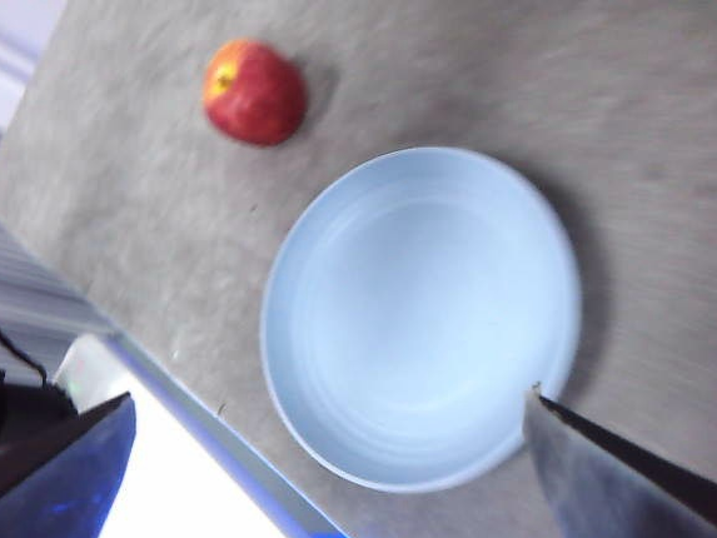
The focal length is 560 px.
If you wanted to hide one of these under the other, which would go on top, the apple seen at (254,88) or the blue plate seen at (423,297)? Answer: The blue plate
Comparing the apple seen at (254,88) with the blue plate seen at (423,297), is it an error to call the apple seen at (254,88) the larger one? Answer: Yes
